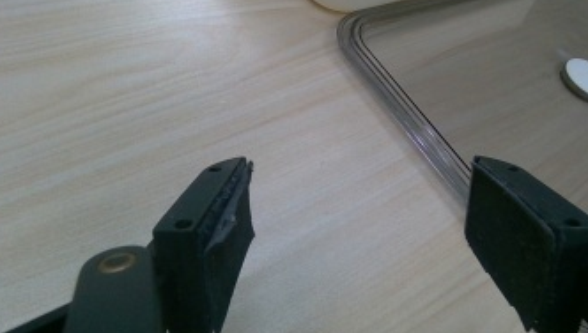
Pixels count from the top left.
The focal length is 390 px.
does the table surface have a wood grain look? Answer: yes, it does
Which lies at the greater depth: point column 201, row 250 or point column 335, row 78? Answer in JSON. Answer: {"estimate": "point column 335, row 78"}
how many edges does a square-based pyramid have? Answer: eight edges
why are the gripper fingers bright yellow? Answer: they're not yellow, they're black
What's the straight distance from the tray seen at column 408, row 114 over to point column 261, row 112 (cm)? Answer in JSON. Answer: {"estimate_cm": 7.8}
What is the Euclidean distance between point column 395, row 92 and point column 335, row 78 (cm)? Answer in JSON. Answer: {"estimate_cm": 3.4}
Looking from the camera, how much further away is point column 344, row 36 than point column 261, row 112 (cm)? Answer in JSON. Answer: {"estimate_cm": 3.6}
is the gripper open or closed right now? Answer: the gripper is open, with a wide gap between its fingers.
